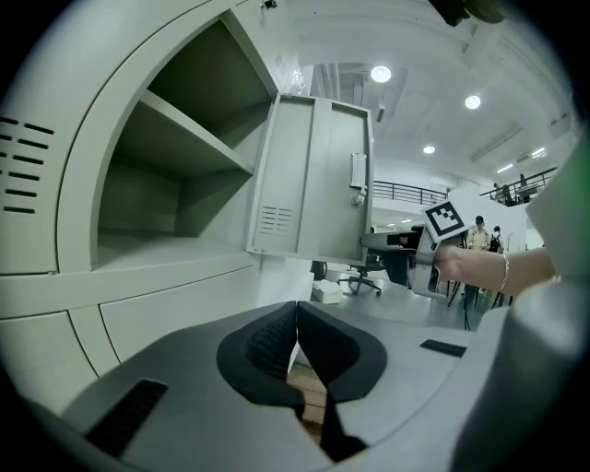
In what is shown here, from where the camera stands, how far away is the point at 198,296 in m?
0.170

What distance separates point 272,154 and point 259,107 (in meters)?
0.195

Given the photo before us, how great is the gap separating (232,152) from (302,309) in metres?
0.305

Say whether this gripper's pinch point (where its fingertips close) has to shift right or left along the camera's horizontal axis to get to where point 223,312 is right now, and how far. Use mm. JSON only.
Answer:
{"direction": "left", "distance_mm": 141}

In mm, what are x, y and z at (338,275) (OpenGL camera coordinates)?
(796, -751, -2413)

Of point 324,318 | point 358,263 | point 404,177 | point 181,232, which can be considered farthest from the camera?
point 404,177

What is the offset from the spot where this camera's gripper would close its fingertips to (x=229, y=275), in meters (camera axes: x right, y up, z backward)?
(-0.127, -0.021, -0.123)

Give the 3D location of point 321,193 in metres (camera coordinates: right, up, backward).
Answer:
(0.058, 0.090, -0.297)

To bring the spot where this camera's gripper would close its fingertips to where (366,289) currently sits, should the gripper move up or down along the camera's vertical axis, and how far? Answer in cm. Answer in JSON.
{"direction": "down", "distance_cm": 82.2}

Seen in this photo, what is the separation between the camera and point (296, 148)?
29.8 cm

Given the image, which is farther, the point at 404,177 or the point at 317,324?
the point at 404,177

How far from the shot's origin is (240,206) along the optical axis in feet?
1.156

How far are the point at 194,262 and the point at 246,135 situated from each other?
1.220 ft

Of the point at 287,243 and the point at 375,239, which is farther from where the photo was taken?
the point at 287,243

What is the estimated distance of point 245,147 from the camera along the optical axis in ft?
1.136

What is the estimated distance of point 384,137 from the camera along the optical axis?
4.385 metres

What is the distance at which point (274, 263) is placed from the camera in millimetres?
379

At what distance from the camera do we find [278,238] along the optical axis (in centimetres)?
30.1

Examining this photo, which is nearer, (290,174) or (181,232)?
(290,174)

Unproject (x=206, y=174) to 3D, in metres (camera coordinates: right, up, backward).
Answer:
(-0.284, 0.190, -0.382)

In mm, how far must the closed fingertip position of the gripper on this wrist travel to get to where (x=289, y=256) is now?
186

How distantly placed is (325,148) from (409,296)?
8.439ft

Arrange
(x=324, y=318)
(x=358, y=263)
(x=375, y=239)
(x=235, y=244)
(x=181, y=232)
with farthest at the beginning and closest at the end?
(x=181, y=232) → (x=235, y=244) → (x=358, y=263) → (x=375, y=239) → (x=324, y=318)

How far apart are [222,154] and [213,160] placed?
56 mm

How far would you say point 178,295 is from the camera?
0.138 meters

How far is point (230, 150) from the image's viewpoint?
24.4 centimetres

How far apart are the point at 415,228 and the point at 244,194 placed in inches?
15.38
